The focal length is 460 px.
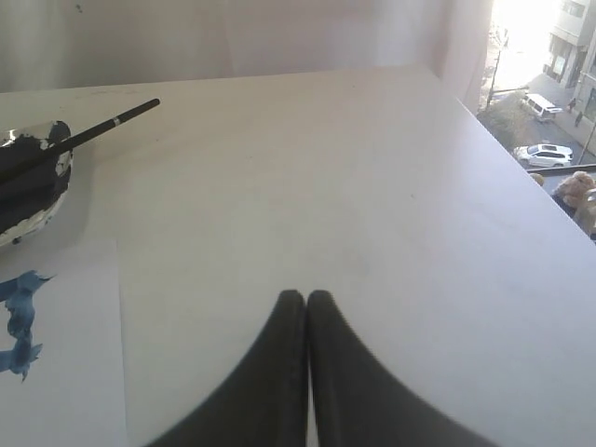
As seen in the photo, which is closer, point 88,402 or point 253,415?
point 253,415

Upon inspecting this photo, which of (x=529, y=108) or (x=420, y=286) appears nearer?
(x=420, y=286)

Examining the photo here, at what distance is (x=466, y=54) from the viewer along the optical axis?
0.80m

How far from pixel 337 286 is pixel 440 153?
236mm

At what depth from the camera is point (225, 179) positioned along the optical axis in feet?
1.54

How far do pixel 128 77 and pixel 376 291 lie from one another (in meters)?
0.61

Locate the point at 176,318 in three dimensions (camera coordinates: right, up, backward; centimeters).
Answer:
(-8.4, -8.1, -32.2)

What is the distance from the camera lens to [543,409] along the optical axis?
0.26 m

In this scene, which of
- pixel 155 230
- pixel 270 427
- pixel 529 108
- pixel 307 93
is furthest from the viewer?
pixel 529 108

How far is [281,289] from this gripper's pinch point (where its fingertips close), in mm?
225

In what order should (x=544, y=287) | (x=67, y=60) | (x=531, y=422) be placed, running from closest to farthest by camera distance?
(x=531, y=422)
(x=544, y=287)
(x=67, y=60)

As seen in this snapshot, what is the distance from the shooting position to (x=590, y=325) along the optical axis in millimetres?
309

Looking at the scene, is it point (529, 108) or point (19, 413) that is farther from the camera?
point (529, 108)

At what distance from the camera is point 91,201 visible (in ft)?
1.46

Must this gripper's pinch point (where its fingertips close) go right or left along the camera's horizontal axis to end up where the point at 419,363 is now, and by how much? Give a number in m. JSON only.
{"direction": "right", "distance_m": 0.074}

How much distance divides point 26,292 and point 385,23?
0.65 metres

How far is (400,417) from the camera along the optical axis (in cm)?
6.4

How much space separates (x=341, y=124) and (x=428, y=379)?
35.5 centimetres

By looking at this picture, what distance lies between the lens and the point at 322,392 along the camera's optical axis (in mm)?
75

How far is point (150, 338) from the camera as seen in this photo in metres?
0.31

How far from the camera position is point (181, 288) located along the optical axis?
346 millimetres

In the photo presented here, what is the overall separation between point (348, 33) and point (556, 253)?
0.52m

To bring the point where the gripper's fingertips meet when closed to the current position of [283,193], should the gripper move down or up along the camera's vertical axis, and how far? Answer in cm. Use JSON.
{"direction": "up", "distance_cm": 4.3}

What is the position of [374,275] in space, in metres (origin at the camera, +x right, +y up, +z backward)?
(0.059, -0.055, -0.352)

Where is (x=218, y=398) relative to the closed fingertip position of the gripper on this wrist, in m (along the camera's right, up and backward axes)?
(-0.014, 0.003, 0.048)

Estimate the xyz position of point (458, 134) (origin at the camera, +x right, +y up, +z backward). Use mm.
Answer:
(188, 80, -537)

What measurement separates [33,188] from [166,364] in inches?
10.26
